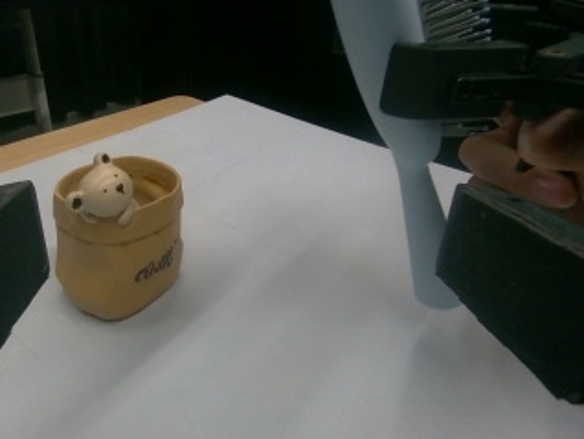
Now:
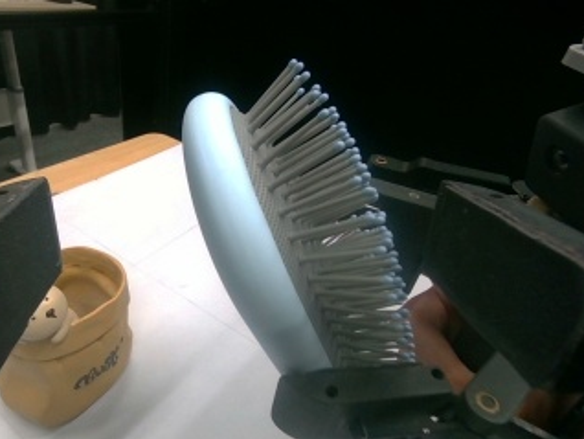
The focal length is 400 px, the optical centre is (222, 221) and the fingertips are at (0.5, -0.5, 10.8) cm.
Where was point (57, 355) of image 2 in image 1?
[122, 240]
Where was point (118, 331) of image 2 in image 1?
[173, 231]
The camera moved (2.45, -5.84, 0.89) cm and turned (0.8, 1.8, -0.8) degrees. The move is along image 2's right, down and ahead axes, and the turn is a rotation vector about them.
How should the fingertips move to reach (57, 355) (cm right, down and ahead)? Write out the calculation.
Match in image 1: (122, 240)
Lens distortion: small
With the camera's turn undone = (122, 240) rotated by (-0.8, -1.8, 0.8) degrees = (108, 244)
Shift in y = 244 - 355 = -111 px
Pixels from centre = 244 - 221 = 23 px
Depth = (focal length * move down - pixels from centre * move ahead) / shift = (400 * (-5.84) - 23 * 0.89) / (-111) = (-2336 - 20.47) / (-111) = -2356.47 / (-111) = 21.2 cm
Right of the camera = (x - centre x) * depth / focal length = (57 - 222) * 21.2 / 400 = -8.7 cm
Down from the camera = (y - centre y) * depth / focal length = (355 - 221) * 21.2 / 400 = 7.1 cm
Offset = (right, down, depth) - fingertips = (-8.7, 7.1, 21.2) - (0.5, -0.5, 10.8) = (-9.2, 7.6, 10.4) cm
Between the fingers? no
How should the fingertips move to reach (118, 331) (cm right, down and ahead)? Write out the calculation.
Match in image 1: (173, 231)
Lens distortion: small
With the camera's turn undone = (173, 231) rotated by (-0.8, -1.8, 0.8) degrees = (160, 236)
Shift in y = 236 - 331 = -95 px
Pixels from centre = 236 - 221 = 15 px
Depth = (focal length * move down - pixels from centre * move ahead) / shift = (400 * (-5.84) - 15 * 0.89) / (-95) = (-2336 - 13.35) / (-95) = -2349.35 / (-95) = 24.7 cm
Right of the camera = (x - centre x) * depth / focal length = (118 - 222) * 24.7 / 400 = -6.4 cm
Down from the camera = (y - centre y) * depth / focal length = (331 - 221) * 24.7 / 400 = 6.8 cm
Offset = (right, down, depth) - fingertips = (-6.4, 6.8, 24.7) - (0.5, -0.5, 10.8) = (-6.9, 7.3, 13.9) cm
Between the fingers? no
